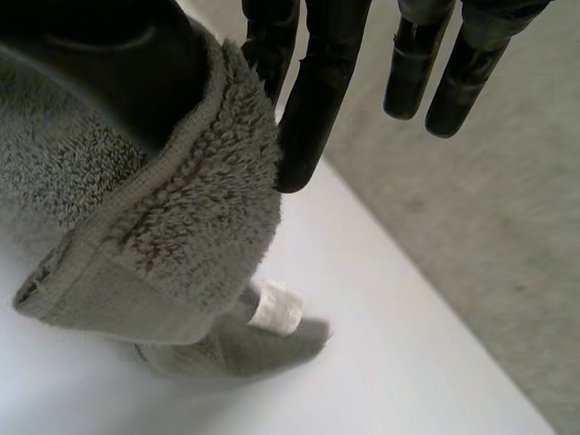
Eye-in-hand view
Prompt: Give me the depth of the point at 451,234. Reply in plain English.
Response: The distance between the lens and the point at 451,234 is 68.5cm.

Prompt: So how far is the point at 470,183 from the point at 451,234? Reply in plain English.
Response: The distance of the point at 470,183 from the point at 451,234 is about 8.7cm.

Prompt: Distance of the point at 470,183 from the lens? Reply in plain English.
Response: Along the camera's viewing axis, the point at 470,183 is 66.1cm out.

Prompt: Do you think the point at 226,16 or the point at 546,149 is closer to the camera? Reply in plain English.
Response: Depth-wise, of the point at 226,16 and the point at 546,149, the nearer is the point at 546,149.

